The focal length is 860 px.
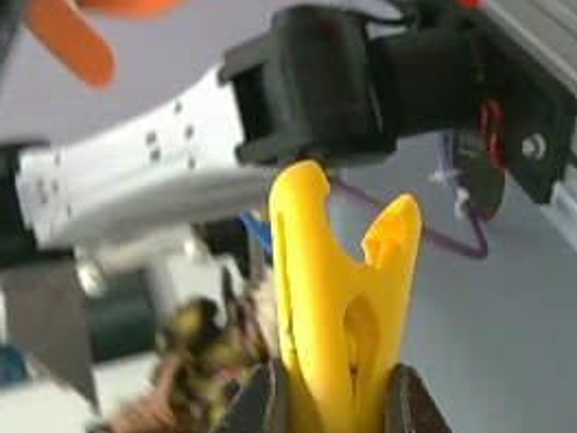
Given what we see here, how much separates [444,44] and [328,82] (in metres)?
0.083

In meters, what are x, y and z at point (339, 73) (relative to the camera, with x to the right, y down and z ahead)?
(0.028, -0.076, 0.462)

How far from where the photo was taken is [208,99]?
0.498 meters

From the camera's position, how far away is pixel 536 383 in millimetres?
546

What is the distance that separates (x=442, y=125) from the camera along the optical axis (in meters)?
0.512

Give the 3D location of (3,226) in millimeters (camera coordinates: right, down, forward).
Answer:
(-195, 7, 603)

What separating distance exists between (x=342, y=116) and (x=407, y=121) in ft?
0.185

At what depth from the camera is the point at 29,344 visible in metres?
1.049

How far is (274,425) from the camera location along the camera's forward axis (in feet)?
0.351

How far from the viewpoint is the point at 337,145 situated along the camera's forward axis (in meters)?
0.465

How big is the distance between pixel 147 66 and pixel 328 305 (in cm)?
67.6

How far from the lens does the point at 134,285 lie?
3.227 metres

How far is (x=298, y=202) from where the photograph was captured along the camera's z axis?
14.7 cm

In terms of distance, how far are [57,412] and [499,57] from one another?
2805 mm

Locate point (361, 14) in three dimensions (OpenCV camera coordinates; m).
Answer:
(0.042, -0.114, 0.491)

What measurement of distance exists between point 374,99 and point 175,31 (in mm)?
346

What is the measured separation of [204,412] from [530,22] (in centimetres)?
227.3

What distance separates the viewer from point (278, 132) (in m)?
0.470
